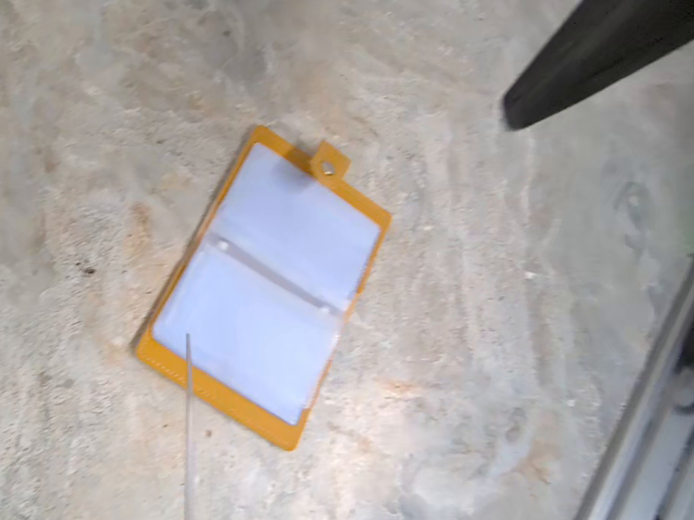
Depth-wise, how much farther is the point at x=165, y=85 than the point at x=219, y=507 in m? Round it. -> 0.05
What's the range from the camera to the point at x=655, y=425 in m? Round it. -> 0.42
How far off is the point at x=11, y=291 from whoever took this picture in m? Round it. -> 0.24
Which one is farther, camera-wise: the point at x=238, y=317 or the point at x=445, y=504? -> point at x=445, y=504
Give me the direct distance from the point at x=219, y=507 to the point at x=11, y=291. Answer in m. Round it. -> 0.16
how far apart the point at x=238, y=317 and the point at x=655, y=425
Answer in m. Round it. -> 0.30
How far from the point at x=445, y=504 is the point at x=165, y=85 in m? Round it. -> 0.30
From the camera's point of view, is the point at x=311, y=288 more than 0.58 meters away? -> no
